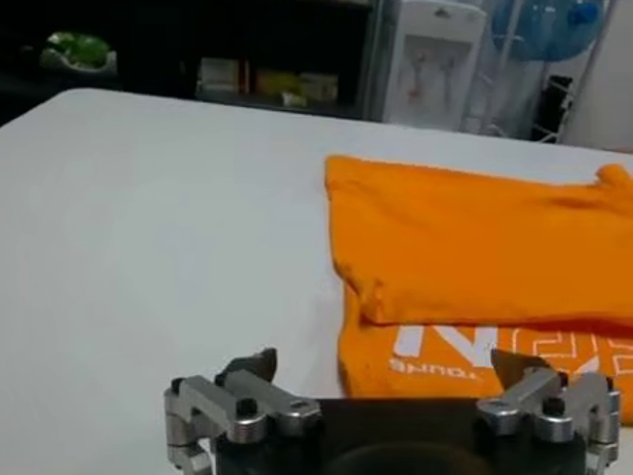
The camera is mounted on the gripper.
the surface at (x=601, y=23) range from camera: 1441mm
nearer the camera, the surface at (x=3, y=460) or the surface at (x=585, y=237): the surface at (x=3, y=460)
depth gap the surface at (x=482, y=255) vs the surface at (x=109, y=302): 70mm
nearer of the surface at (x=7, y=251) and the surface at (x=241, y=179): the surface at (x=7, y=251)
